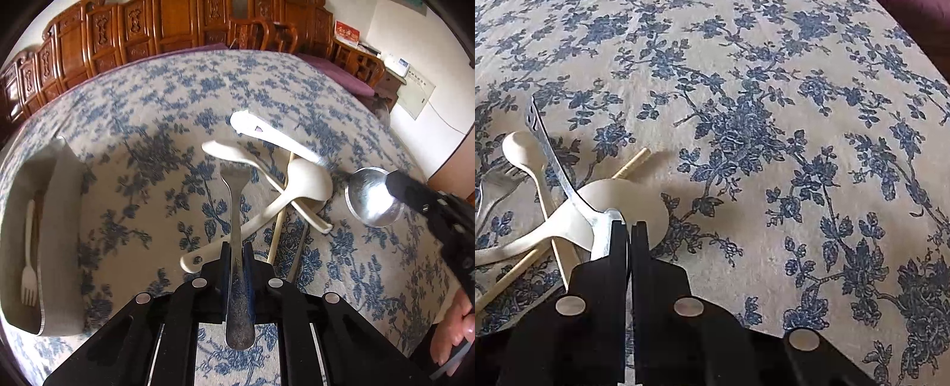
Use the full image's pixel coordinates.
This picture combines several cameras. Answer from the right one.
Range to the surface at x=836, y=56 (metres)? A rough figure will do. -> That's 0.33 m.
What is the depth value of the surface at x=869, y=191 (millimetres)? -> That's 232 mm.
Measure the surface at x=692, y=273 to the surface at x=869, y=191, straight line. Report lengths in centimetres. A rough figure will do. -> approx 13 cm
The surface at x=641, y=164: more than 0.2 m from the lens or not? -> yes
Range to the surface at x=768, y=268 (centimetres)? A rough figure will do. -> It's about 20 cm away.
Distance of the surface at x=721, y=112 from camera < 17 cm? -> no
